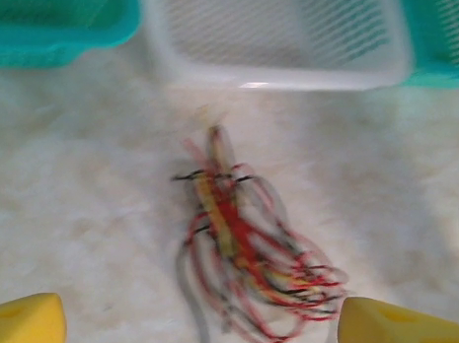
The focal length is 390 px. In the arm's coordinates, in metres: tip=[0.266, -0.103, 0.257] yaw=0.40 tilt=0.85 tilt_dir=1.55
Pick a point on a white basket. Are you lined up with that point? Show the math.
White basket: pixel (248, 10)
Where the gripper would land, going straight down: (69, 300)
Offset right in the picture ~ 0.156 m
Offset up in the picture ~ 0.313 m
Picture right, in the arm's axes = (cos(yaw), sin(yaw)) = (cos(0.40), sin(0.40)) = (0.921, 0.389)
Picture up, in the arm's axes = (-sin(yaw), cos(yaw)) = (-0.389, 0.921)
Move = offset right * picture right + offset up * picture up = 0.156 * (0.921, 0.389) + 0.313 * (-0.389, 0.921) = (0.022, 0.349) m
Target = tip + move = (0.266, -0.103) + (0.022, 0.349) = (0.288, 0.246) m
Length of the move = sqrt(0.022**2 + 0.349**2) = 0.350 m
Lined up (within 0.02 m)? 0.350 >= 0.02, so no
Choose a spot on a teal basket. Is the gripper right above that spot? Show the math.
Teal basket: pixel (6, 0)
Where the gripper would land, going straight down: (69, 300)
Offset right in the picture ~ -0.082 m
Offset up in the picture ~ 0.246 m
Picture right, in the arm's axes = (cos(yaw), sin(yaw)) = (cos(0.40), sin(0.40)) = (0.921, 0.389)
Picture up, in the arm's axes = (-sin(yaw), cos(yaw)) = (-0.389, 0.921)
Move = offset right * picture right + offset up * picture up = -0.082 * (0.921, 0.389) + 0.246 * (-0.389, 0.921) = (-0.171, 0.195) m
Target = tip + move = (0.266, -0.103) + (-0.171, 0.195) = (0.095, 0.092) m
Length of the move = sqrt((-0.171)**2 + 0.195**2) = 0.259 m
Lined up (within 0.02 m)? 0.259 >= 0.02, so no
